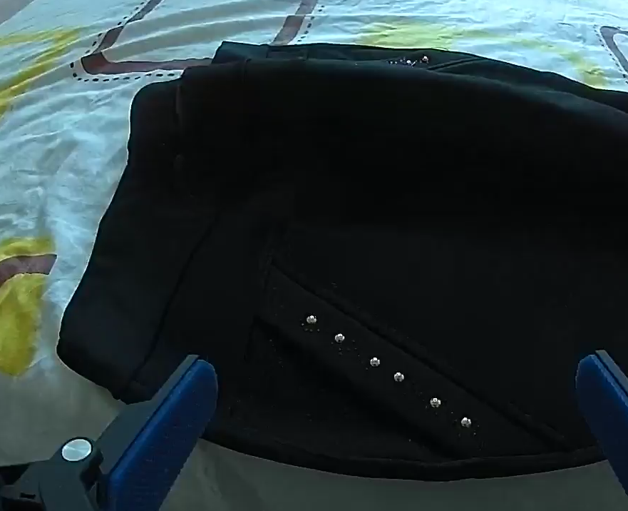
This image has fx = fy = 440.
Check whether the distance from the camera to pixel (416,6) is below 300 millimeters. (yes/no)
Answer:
no
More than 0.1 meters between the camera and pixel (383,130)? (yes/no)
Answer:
yes
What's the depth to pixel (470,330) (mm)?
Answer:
187 millimeters
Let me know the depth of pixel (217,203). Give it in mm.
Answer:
226 millimeters
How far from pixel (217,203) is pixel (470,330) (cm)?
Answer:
14.0 centimeters
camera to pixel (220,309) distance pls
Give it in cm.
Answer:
19.3 centimeters
